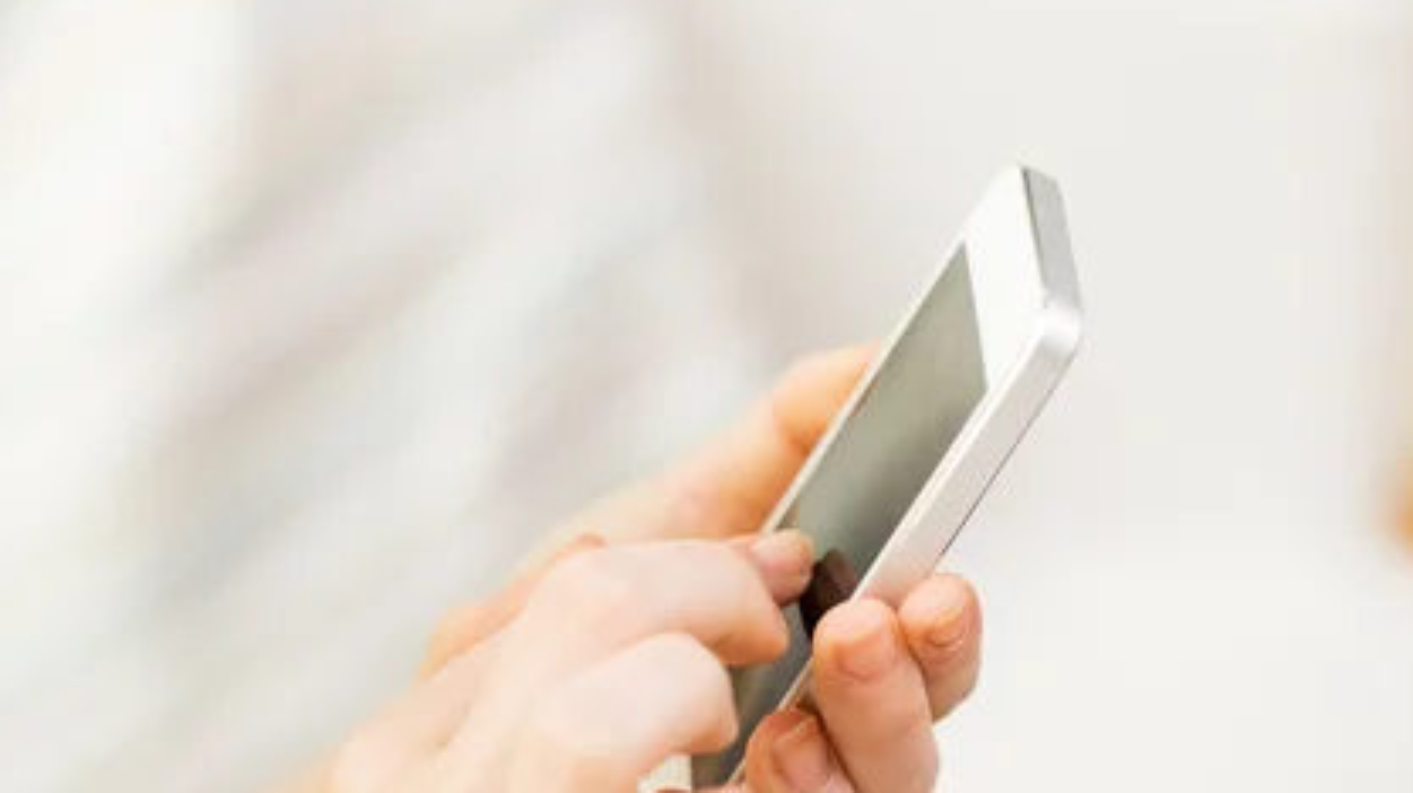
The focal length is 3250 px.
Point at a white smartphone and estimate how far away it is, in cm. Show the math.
Pixel: (926, 428)
Endpoints: (716, 781), (1055, 191)
Apparent size = sqrt((1055 - 716)^2 + (781 - 191)^2) = 680 px
Actual size ≈ 11.4 cm
Distance from the camera = focal length * actual size / apparent size = 3250 * 11.4 / 680 = 54.5 cm
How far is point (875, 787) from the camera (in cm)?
55.8
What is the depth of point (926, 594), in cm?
52.9
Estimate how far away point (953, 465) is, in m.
0.53
